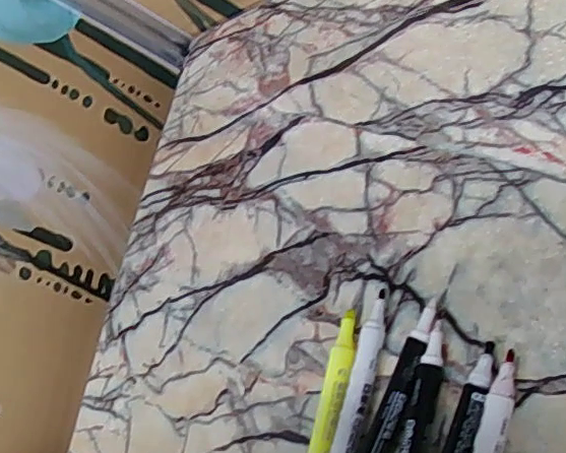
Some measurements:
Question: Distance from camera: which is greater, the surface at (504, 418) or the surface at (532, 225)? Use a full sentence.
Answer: Comparing how far the surface at (504, 418) and the surface at (532, 225) are from the camera, the farther is the surface at (532, 225).

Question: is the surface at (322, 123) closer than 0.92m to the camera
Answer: Yes

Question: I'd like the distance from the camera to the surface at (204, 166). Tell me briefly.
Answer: From the lens, the surface at (204, 166) is about 0.640m away.

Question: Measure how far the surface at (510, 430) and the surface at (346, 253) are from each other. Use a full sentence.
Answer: The distance from the surface at (510, 430) to the surface at (346, 253) is 0.178m.

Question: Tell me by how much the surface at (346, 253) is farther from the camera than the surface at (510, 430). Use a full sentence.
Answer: Along the viewing axis, the surface at (346, 253) lies beyond the surface at (510, 430) by 0.139m.

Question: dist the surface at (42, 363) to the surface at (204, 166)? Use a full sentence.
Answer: The surface at (204, 166) lies at a distance from the surface at (42, 363) of about 0.277m.

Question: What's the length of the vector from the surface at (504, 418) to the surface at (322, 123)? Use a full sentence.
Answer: The distance of the surface at (504, 418) from the surface at (322, 123) is about 0.293m.

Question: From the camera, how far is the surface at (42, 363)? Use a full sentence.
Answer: The z-distance from the camera to the surface at (42, 363) is 0.692m.

